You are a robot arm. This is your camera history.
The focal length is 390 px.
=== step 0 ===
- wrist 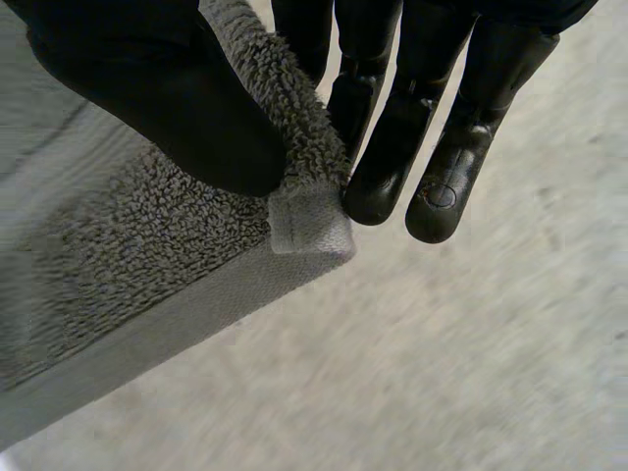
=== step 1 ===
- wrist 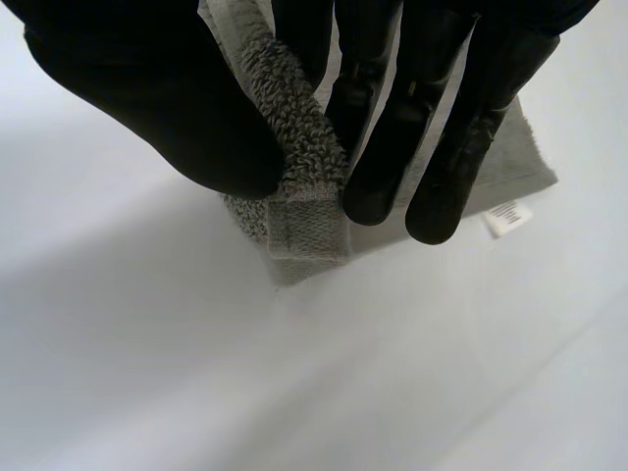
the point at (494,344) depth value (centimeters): 34
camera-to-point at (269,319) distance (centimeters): 29
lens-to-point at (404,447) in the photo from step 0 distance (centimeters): 55
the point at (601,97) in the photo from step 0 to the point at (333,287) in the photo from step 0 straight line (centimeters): 53
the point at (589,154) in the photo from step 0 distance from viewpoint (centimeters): 61
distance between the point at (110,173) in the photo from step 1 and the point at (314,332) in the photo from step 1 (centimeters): 19
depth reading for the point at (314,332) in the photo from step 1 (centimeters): 30
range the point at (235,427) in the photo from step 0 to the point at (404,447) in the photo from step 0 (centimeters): 24
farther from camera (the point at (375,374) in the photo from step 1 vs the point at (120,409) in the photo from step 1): point at (375,374) in the photo from step 1
